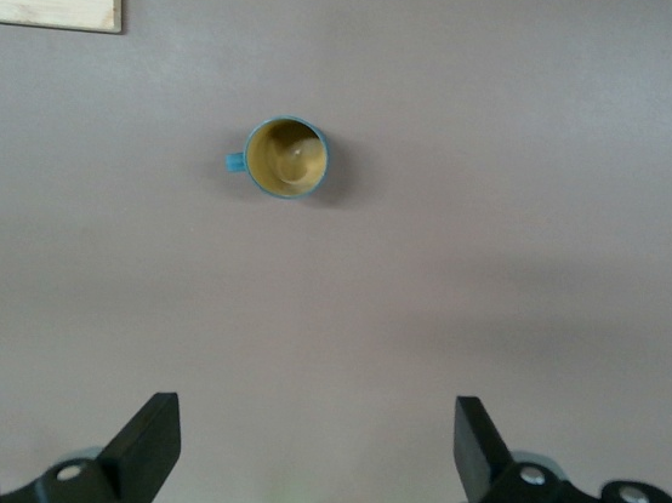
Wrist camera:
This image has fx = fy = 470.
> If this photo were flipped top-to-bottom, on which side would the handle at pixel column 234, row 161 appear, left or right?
Left.
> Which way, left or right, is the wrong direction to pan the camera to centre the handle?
Right.
